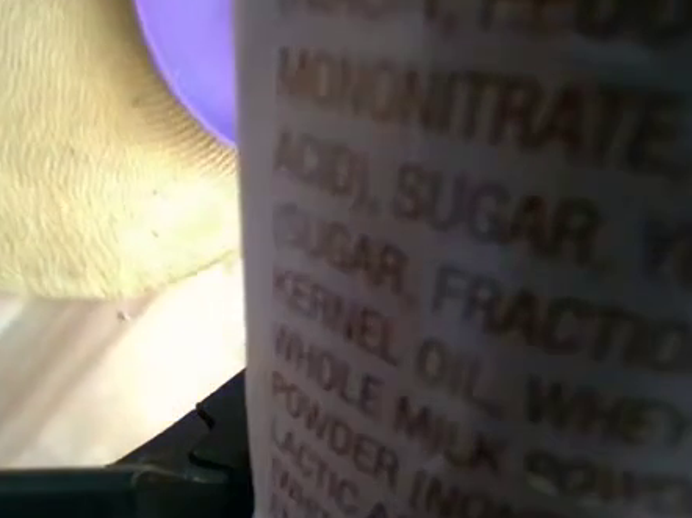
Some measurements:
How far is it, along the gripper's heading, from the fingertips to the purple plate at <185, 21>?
About 10 in along the axis.
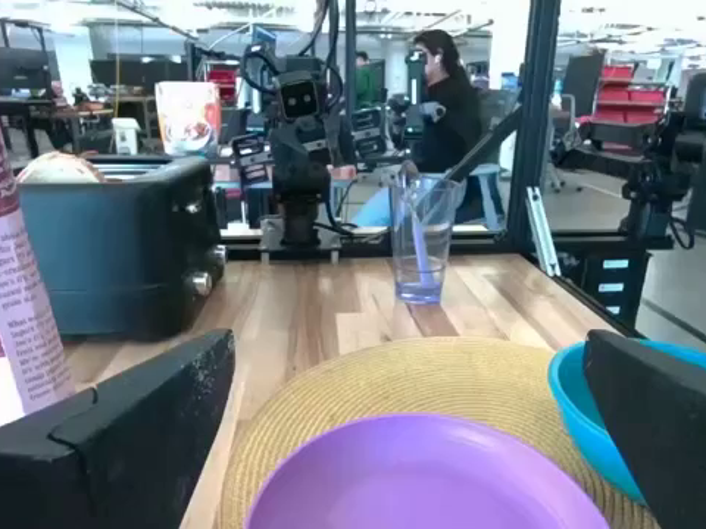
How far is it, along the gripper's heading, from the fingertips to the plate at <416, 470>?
About 6 in along the axis.
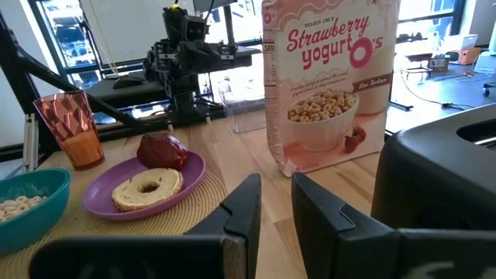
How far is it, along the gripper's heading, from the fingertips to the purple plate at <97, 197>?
About 10 in along the axis.
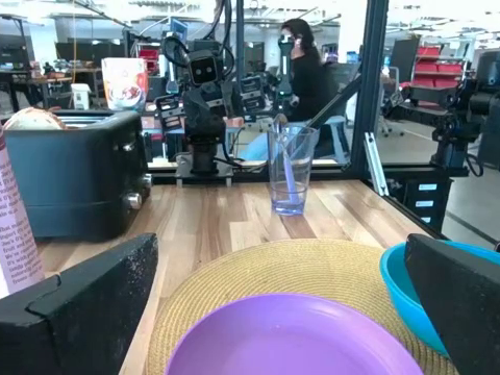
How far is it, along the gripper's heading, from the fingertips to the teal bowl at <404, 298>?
About 5 in along the axis.
